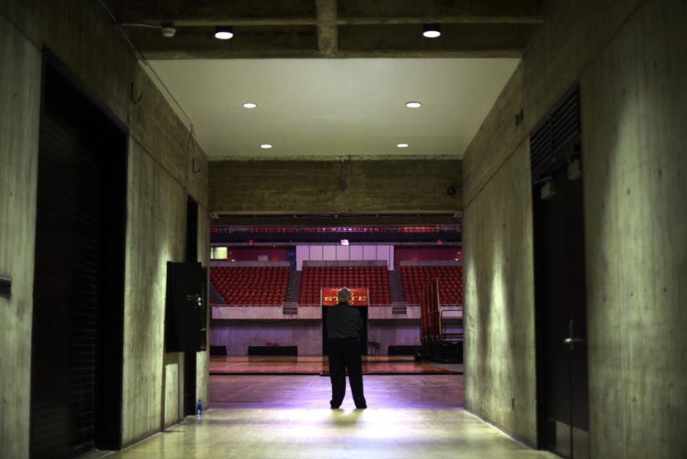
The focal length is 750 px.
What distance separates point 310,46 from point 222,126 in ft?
9.36

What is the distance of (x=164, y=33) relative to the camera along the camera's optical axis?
5242 millimetres

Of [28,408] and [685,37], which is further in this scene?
[28,408]

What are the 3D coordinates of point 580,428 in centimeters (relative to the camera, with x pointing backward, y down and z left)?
(-471, 126, -150)

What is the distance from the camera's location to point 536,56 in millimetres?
5551

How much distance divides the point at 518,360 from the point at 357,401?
3292 mm

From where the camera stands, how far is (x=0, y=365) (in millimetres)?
3377

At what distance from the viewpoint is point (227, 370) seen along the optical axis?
1759cm

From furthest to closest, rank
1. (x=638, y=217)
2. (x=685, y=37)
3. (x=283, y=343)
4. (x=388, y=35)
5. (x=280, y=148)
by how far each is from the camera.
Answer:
1. (x=283, y=343)
2. (x=280, y=148)
3. (x=388, y=35)
4. (x=638, y=217)
5. (x=685, y=37)

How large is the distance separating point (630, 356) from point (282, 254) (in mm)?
30347

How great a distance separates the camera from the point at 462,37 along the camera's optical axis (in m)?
5.88

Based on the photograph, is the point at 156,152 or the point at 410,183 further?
the point at 410,183

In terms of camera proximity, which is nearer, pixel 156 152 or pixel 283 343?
pixel 156 152

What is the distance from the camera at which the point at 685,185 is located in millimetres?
2930

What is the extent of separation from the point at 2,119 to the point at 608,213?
3034mm

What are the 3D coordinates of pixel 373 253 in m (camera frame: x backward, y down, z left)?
(-33.06, 1.05, -1.34)

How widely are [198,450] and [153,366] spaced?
1120mm

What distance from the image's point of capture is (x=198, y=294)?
7.35 m

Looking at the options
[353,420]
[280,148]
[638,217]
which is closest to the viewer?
[638,217]

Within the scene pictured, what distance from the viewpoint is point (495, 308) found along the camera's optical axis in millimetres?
7246

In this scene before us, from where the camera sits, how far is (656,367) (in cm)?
323

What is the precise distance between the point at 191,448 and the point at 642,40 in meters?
4.39

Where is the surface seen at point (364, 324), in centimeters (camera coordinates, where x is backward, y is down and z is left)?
(-2811, 357, -79)
